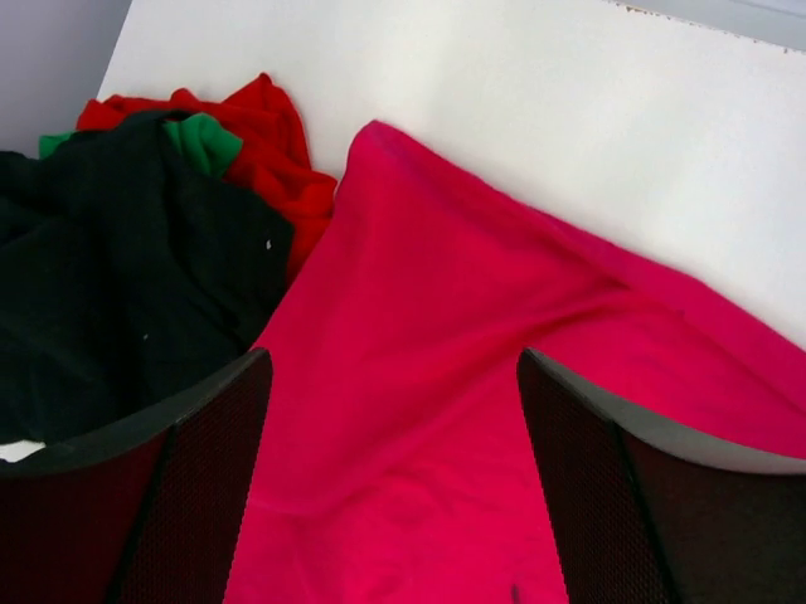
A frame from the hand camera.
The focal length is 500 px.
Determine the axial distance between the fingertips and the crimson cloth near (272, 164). 0.203 m
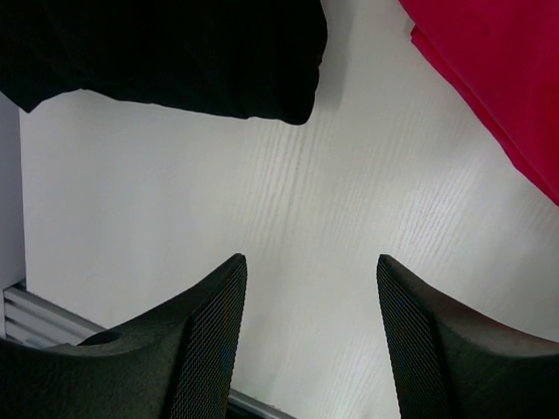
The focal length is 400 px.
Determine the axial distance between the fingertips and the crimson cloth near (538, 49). 0.127 m
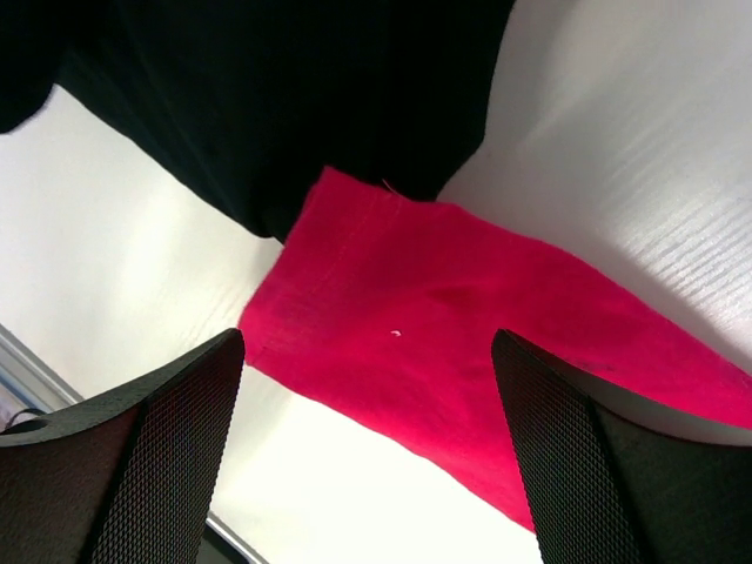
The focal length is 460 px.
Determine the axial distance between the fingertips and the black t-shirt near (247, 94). 0.019 m
